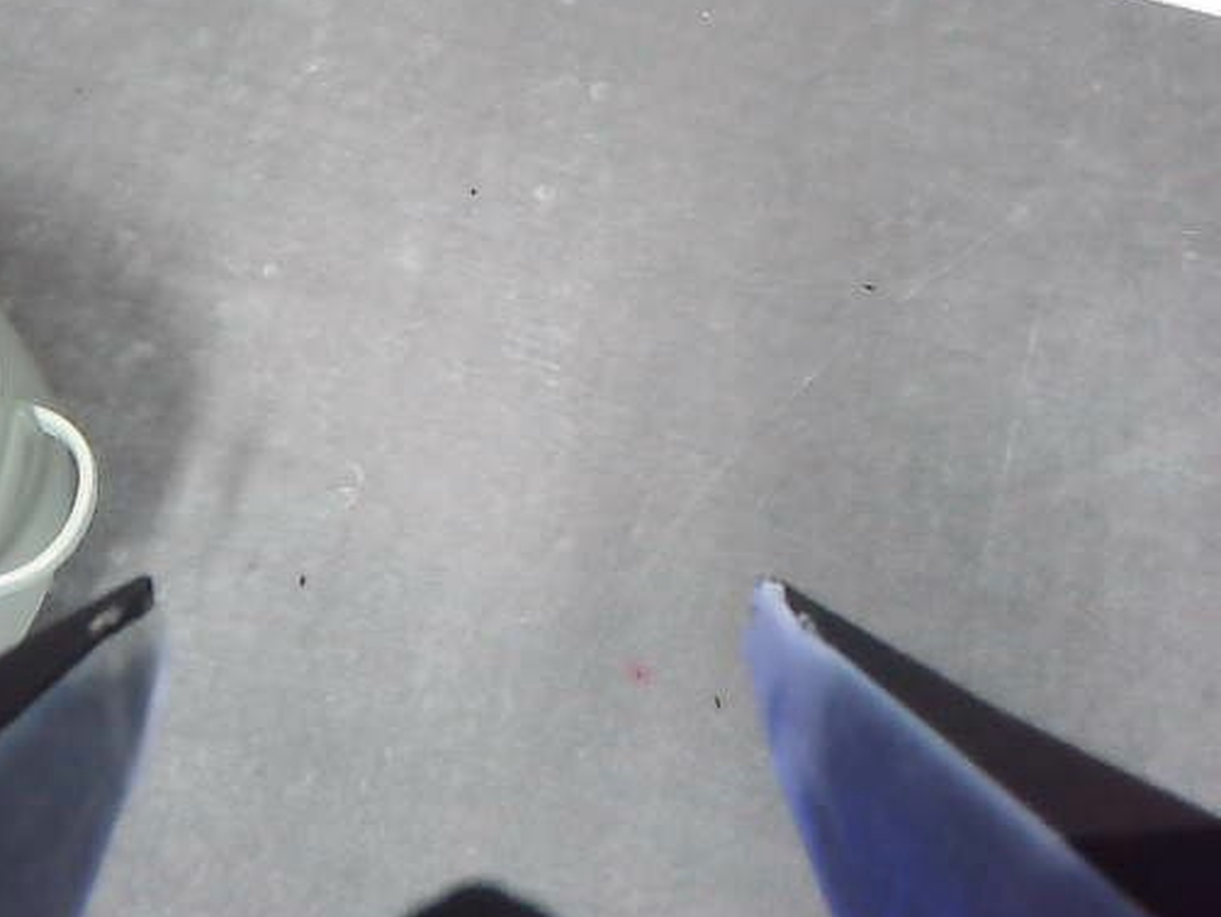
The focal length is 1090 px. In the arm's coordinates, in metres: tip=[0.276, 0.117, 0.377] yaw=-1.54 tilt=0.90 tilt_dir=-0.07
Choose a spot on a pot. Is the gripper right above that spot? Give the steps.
Pot: at (8, 519)
Going straight down, the gripper lands at: (335, 895)
Offset right in the image ≈ -0.127 m
Offset up in the image ≈ 0.107 m
Image right, in the arm's axes = (cos(yaw), sin(yaw)) = (cos(-1.54), sin(-1.54)) = (0.031, -1.000)
Image up, in the arm's axes = (-sin(yaw), cos(yaw)) = (1.000, 0.031)
Move = offset right · image right + offset up · image up = -0.127 · (0.031, -1.000) + 0.107 · (1.000, 0.031) = (0.103, 0.130) m
New position = tip + move = (0.276, 0.117) + (0.103, 0.130) = (0.379, 0.247) m
Distance to move = √(0.103² + 0.130²) = 0.166 m
Lined up (within 0.02 m)? 0.166 ≥ 0.02, so no
